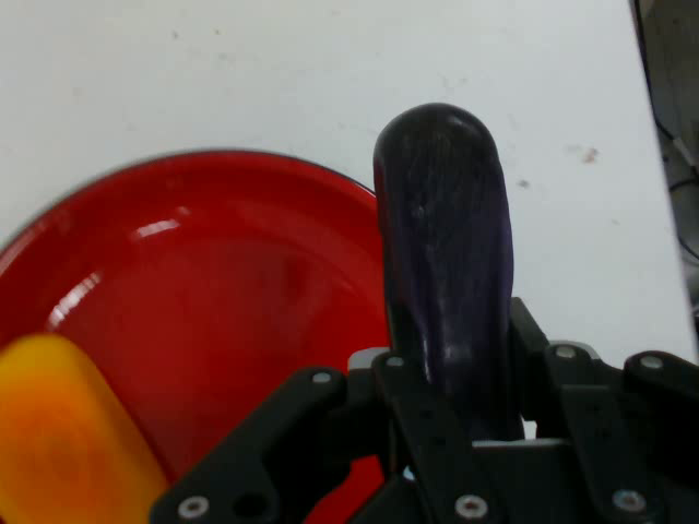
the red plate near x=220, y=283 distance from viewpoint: 12.9 in
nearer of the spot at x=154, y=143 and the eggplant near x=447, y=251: the eggplant near x=447, y=251
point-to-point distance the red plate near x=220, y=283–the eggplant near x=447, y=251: 7.0 in
